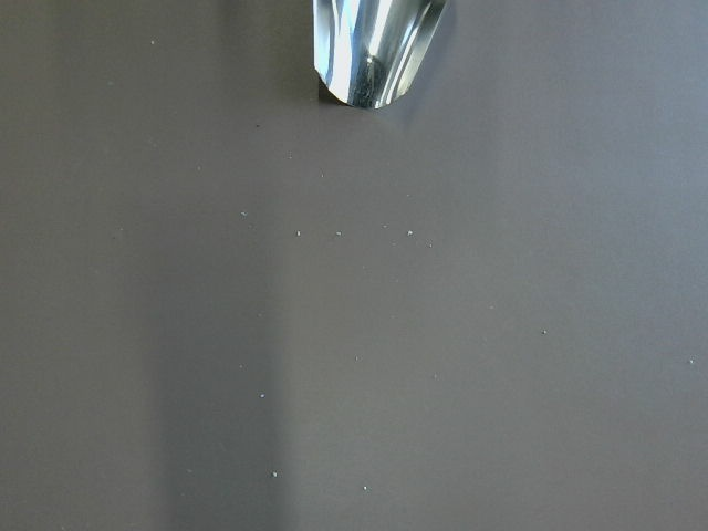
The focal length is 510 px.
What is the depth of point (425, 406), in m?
0.373
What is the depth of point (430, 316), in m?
0.373
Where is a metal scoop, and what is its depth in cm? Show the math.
Location: (376, 50)
Edges: (314, 54), (425, 54)
Size in pixels = 425 - 314 = 111 px
Physical size: about 7.6 cm
Depth = focal length * physical size / size in pixels = 510 * 7.6 / 111 = 34.9 cm
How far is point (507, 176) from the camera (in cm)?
37.2
